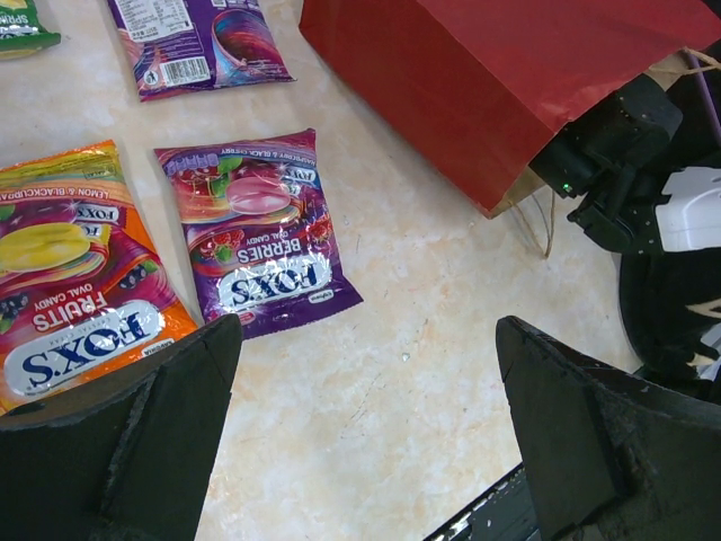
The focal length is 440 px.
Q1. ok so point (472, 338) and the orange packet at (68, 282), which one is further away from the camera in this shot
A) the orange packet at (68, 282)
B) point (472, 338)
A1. B

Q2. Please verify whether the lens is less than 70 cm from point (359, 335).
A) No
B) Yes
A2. B

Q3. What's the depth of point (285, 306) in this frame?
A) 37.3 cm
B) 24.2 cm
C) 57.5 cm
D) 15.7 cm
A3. A

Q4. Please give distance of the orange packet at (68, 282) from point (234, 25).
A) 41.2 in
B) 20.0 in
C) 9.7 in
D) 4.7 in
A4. C

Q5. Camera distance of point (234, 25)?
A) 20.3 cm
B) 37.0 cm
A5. B

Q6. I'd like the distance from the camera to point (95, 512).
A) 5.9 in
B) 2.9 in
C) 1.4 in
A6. B

